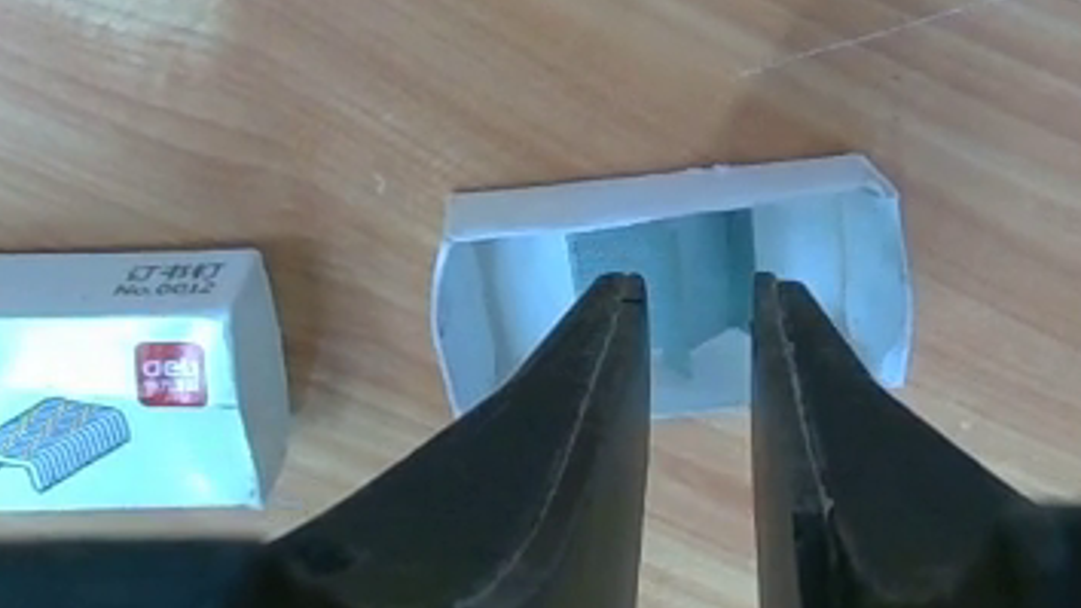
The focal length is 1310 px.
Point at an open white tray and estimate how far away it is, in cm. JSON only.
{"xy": [850, 249], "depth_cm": 17.2}
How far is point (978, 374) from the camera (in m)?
0.190
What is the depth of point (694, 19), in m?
0.165
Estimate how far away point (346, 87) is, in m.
0.165
